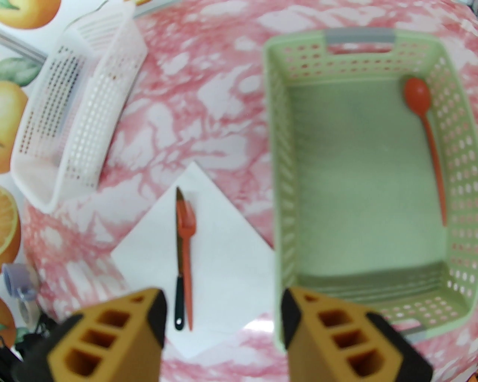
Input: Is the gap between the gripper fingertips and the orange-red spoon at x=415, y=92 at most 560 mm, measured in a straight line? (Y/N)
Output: Y
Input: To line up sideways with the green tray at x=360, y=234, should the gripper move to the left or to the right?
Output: right
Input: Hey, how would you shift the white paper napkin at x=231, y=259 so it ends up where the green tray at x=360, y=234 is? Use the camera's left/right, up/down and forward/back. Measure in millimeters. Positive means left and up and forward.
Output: (-136, +35, -50)
